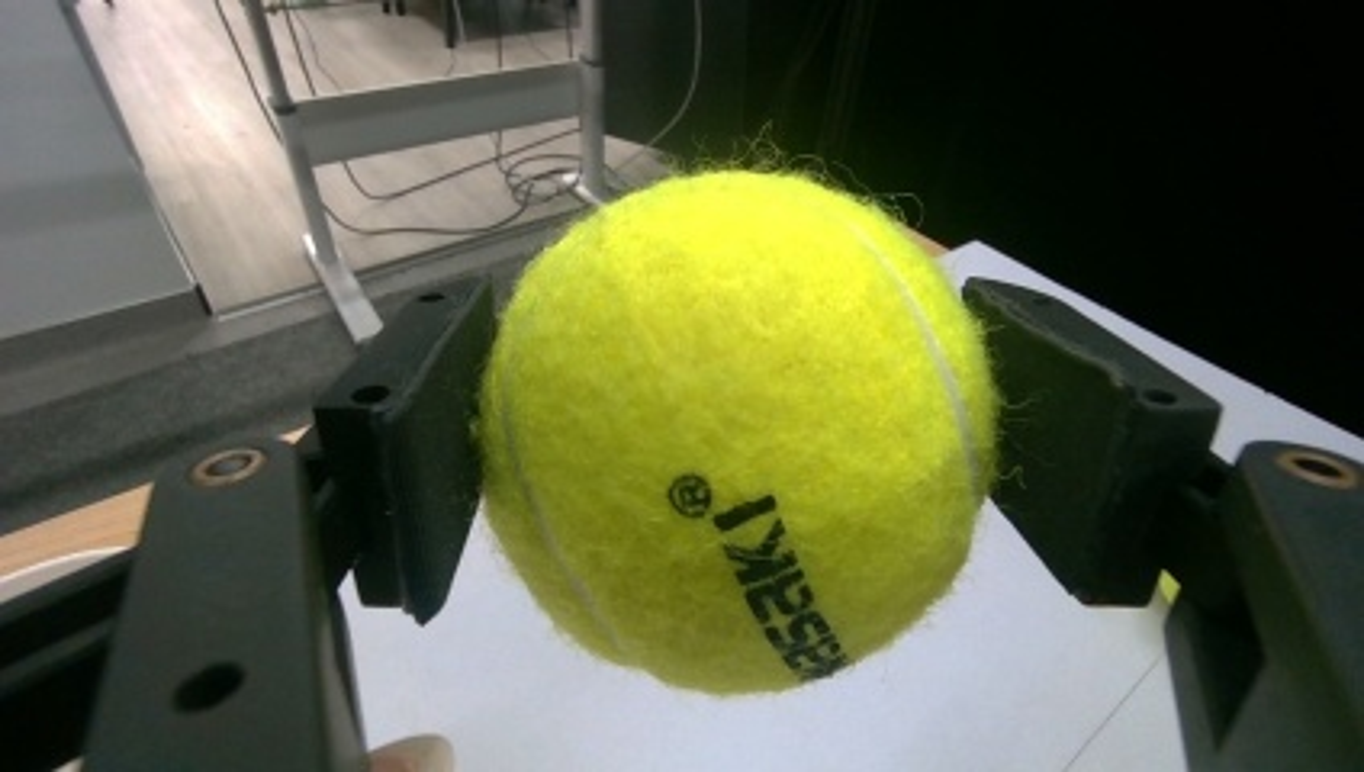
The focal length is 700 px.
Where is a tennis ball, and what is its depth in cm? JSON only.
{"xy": [735, 410], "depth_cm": 7.7}
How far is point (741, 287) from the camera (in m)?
0.078
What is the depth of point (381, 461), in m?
0.076
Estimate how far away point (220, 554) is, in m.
0.061
